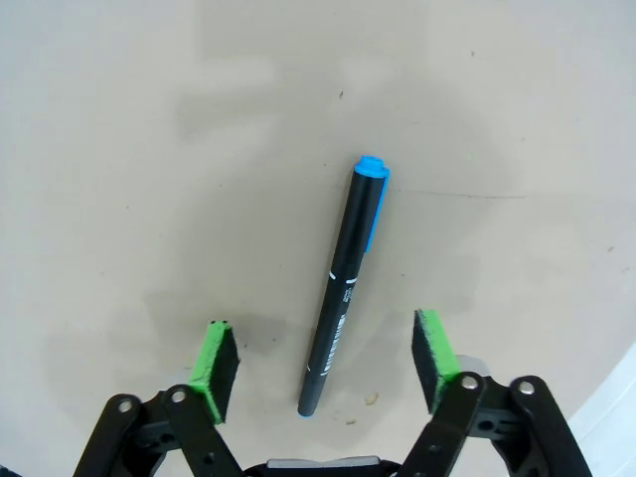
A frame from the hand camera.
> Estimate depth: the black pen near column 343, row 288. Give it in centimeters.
The camera is 13.7 cm from the black pen near column 343, row 288.
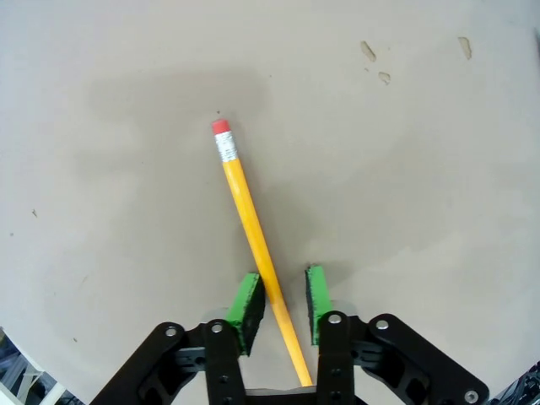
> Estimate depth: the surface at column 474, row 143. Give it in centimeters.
The camera is 13.8 cm from the surface at column 474, row 143.
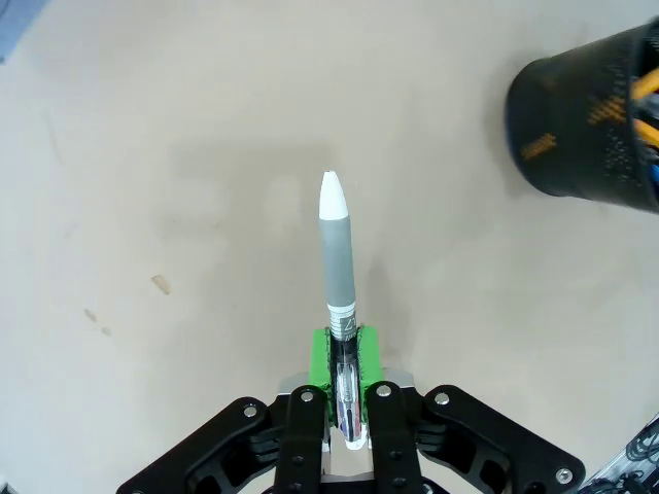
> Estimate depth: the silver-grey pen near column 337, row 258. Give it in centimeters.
The camera is 11.9 cm from the silver-grey pen near column 337, row 258.
